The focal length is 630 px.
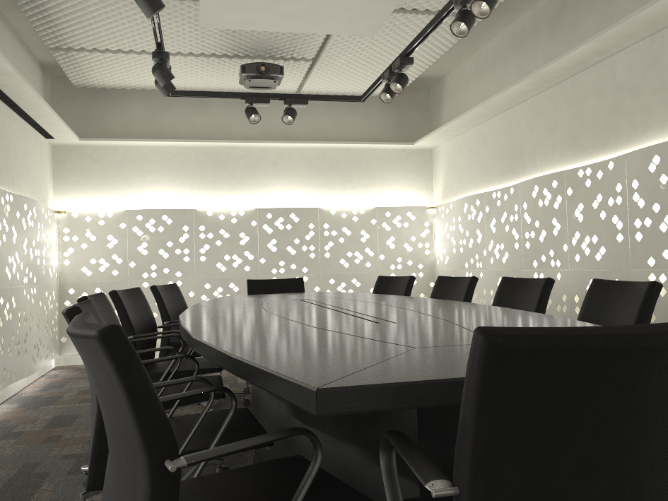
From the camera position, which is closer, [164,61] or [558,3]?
[164,61]

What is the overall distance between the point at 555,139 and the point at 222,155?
3190mm

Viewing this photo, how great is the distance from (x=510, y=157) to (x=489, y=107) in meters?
0.42

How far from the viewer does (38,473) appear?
2647 millimetres

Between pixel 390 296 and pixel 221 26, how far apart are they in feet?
5.68

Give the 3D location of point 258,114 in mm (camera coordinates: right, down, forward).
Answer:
(-541, -977, 4492)

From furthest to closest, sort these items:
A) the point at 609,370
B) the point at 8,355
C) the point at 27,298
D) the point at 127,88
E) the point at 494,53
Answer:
the point at 127,88
the point at 494,53
the point at 27,298
the point at 8,355
the point at 609,370

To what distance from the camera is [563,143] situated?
13.8 ft

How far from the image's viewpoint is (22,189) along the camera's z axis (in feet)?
15.7

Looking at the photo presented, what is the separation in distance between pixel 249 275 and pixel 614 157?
3.48 meters

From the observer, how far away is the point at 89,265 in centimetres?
568

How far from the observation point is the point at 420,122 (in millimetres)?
6548

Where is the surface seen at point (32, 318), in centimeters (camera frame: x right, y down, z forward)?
(-238, 53, 497)

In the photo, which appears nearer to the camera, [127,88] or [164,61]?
[164,61]

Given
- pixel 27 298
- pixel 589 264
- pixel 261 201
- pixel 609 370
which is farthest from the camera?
pixel 261 201

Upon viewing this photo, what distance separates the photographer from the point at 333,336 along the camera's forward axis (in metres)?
1.57

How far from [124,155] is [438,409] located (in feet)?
17.3

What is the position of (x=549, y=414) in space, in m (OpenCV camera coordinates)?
(0.26, 0.20, 0.75)

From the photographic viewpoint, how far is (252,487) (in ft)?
4.19

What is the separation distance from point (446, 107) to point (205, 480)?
5.35 meters

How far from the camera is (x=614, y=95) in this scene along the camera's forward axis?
3.67 metres

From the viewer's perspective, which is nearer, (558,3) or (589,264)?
(589,264)

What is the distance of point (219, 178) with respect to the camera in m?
6.10
